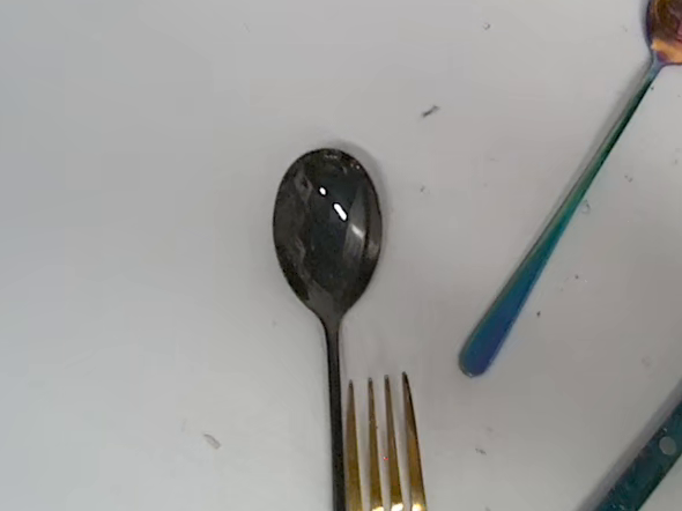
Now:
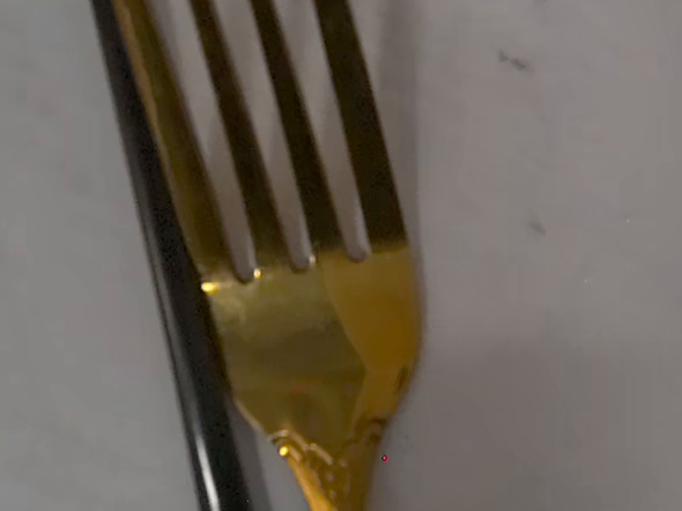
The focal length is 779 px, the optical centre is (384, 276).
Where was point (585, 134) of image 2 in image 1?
[504, 477]
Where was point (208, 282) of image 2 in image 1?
out of view
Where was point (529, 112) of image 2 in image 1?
[485, 468]
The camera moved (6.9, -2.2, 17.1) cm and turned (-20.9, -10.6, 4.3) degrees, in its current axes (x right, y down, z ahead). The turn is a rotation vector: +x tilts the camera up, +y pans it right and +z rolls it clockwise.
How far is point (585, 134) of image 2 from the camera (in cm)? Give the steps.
In image 1: (504, 477)
Lens distortion: small, but non-square pixels can throw off triangulation
Depth by eye ≈ 9.7 cm
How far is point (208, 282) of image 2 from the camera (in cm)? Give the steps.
In image 1: out of view, so can't triangulate
Depth by eye ≈ 9.6 cm
